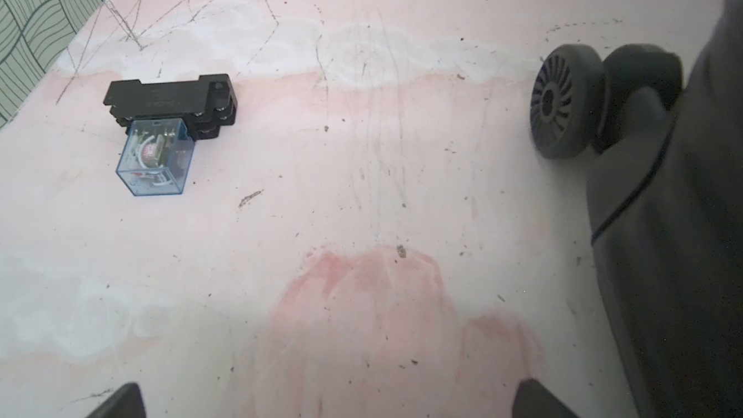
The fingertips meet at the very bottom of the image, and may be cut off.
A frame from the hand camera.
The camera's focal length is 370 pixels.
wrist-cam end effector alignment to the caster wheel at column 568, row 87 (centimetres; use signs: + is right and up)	+11.1, +5.0
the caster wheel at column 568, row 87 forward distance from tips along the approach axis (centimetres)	11.4
